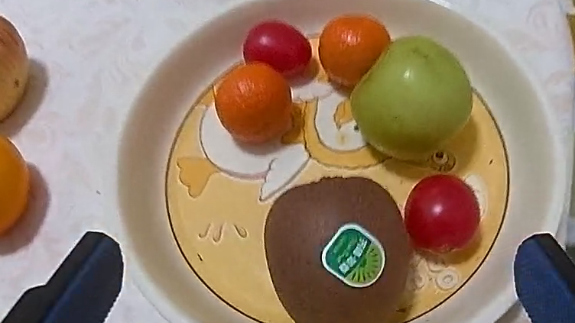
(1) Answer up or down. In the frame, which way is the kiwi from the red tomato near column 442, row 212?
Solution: down
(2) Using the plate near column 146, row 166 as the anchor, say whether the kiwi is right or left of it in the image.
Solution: right
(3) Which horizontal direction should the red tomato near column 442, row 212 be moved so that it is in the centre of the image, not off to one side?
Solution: left
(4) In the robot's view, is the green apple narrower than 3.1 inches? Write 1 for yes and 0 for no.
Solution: 1
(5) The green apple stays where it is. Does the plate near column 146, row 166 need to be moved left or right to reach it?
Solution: right
